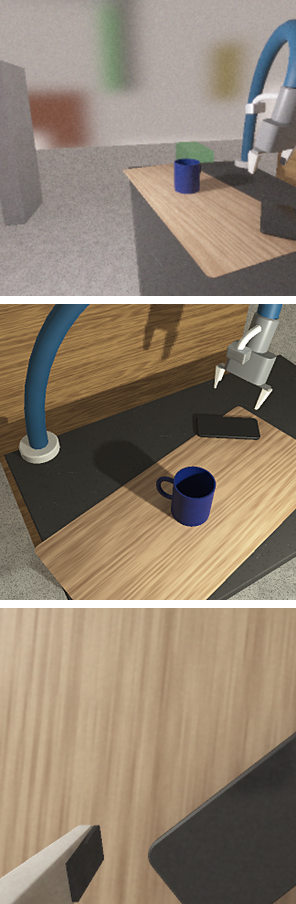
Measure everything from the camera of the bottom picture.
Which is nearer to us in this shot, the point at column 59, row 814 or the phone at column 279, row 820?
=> phone at column 279, row 820
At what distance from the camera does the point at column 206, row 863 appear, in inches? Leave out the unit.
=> 9.5
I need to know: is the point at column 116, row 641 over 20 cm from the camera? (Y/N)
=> Y
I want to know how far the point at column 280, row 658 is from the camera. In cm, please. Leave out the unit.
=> 22.4
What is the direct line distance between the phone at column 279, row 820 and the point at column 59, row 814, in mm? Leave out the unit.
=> 133
